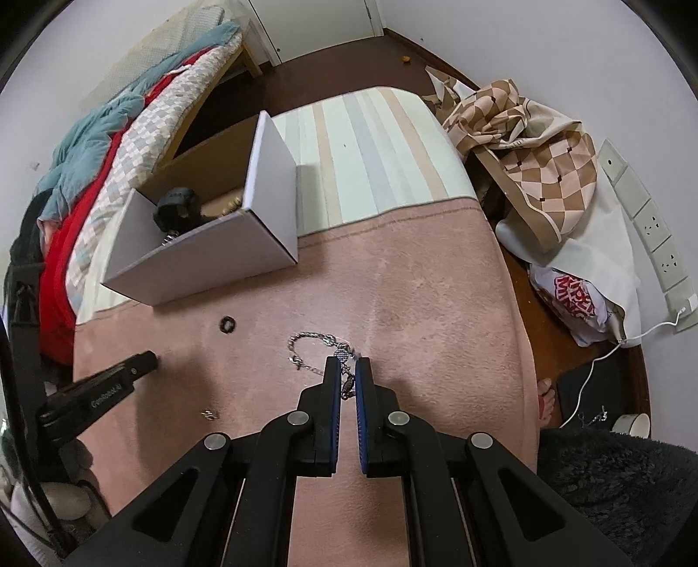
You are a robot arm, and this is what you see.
**Question:** Depth estimate for the spot at pixel column 164, row 399, please. I need it in centimeters. Just the number.
**Answer:** 18.6

**Question:** Depth estimate for the spot at pixel column 154, row 220, please. I need it in centimeters. Just the number.
**Answer:** 21.3

**Question:** Depth estimate for the spot at pixel column 125, row 364, please. I need it in centimeters. Just the number.
**Answer:** 15.4

**Question:** Depth estimate for the spot at pixel column 482, row 203, please. I need it in centimeters. Just the number.
**Answer:** 56.1

**Question:** Depth estimate for the spot at pixel column 319, row 507, please. I need it in centimeters. Just the number.
**Answer:** 13.1

**Question:** Depth estimate for the spot at pixel column 303, row 279, please. I need it in centimeters. Just the number.
**Answer:** 19.0

**Question:** What's the distance to the spot at pixel column 225, row 180 from the camera position, in centimeters? Just the number.
**Answer:** 23.6

